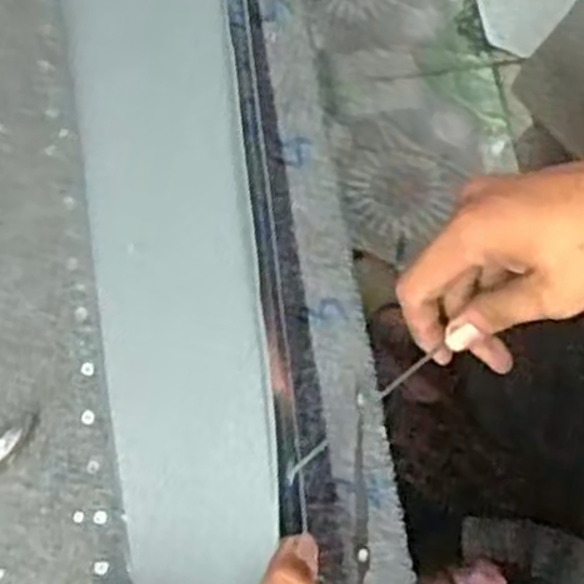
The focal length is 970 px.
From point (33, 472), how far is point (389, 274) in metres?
0.975

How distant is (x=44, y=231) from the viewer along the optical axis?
1.835 ft

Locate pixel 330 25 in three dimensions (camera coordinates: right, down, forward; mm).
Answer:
(65, -448, 1593)

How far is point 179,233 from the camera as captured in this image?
1.712 feet

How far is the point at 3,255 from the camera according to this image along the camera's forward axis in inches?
21.92

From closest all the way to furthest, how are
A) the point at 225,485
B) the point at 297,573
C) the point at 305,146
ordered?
1. the point at 297,573
2. the point at 225,485
3. the point at 305,146

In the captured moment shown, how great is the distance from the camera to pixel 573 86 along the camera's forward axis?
117.3 cm

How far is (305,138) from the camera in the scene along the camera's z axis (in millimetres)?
580

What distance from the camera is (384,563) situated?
517 millimetres

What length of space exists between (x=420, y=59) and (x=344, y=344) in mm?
1139

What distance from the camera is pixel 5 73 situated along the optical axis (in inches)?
23.05

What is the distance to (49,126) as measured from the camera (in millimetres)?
574

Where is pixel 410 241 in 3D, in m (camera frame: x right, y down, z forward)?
(0.180, -0.079, 1.489)

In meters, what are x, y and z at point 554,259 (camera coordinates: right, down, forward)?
(0.128, -0.017, 0.482)

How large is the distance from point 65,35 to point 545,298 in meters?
0.327

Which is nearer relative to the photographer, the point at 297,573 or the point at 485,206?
the point at 297,573

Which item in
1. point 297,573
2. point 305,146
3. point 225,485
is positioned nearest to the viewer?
point 297,573

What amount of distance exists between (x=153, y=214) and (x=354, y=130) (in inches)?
40.75

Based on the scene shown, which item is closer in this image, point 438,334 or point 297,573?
point 297,573

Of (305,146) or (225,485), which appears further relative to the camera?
(305,146)

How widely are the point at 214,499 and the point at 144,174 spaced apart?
181 millimetres

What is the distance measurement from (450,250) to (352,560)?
0.546 ft

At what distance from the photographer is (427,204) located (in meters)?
1.495
